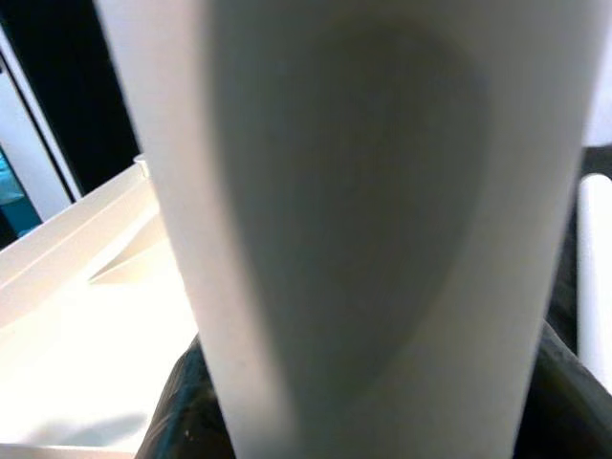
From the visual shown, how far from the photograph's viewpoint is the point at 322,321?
0.050m

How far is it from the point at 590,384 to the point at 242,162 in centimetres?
6.4

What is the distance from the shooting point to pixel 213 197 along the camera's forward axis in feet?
0.158

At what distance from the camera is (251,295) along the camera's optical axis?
0.168 ft

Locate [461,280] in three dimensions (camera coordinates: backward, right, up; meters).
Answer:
(-0.049, 0.020, -0.007)

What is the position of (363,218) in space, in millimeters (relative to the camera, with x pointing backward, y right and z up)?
(-44, 7, 1)

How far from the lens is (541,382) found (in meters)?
0.063

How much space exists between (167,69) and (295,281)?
29 millimetres

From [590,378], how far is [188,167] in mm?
70

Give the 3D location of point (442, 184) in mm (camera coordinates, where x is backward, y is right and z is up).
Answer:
(-43, 15, 5)

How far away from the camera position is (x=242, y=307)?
0.053m

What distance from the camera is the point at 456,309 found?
0.165 feet

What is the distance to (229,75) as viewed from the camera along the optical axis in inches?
1.60

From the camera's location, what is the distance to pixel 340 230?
4.4 cm

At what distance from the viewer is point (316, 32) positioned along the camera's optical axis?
3.7 centimetres
